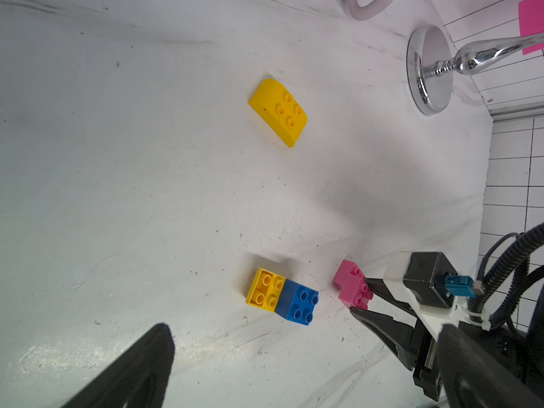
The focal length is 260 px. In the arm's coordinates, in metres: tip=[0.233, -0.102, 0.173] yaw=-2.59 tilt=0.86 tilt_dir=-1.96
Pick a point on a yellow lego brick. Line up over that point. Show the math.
Yellow lego brick: at (272, 102)
Where the gripper would land: (163, 254)
Gap right in the picture ≈ 0.093 m
Gap up in the picture ≈ 0.128 m
Picture right, in the arm's axes = (cos(yaw), sin(yaw)) = (cos(-2.59), sin(-2.59)) = (-0.852, -0.524)
Picture up, in the arm's axes = (-sin(yaw), cos(yaw)) = (0.524, -0.852)
Move = gap right · picture right + gap up · picture up = 0.093 · (-0.852, -0.524) + 0.128 · (0.524, -0.852) = (-0.012, -0.158) m
Goal = tip + move = (0.233, -0.102) + (-0.012, -0.158) = (0.221, -0.260) m
Length of the move = √((-0.012)² + (-0.158)²) = 0.158 m
Lined up before moving (within 0.02 m)? 0.158 ≥ 0.02, so no
